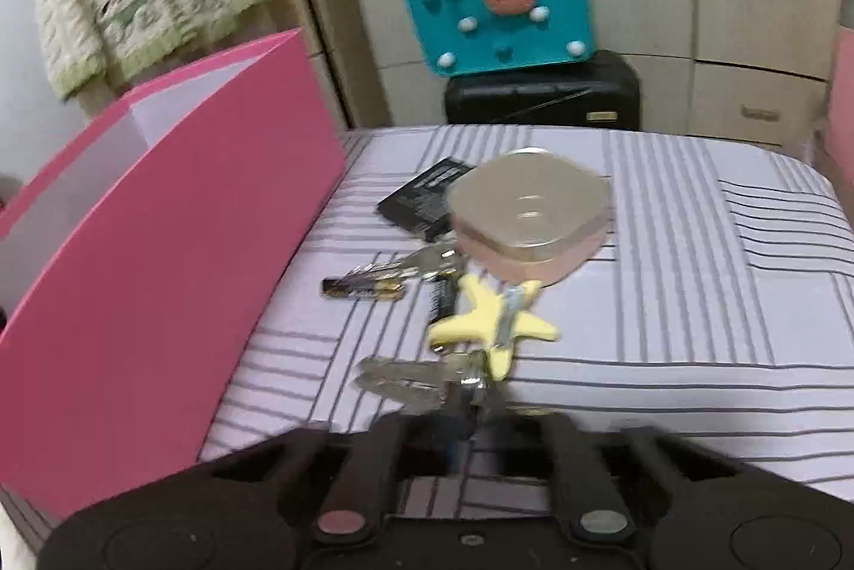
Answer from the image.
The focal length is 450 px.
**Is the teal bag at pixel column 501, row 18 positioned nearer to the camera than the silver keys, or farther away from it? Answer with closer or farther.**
farther

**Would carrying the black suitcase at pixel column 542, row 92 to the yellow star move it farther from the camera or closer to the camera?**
closer

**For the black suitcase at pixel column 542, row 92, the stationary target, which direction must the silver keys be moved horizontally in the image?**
right

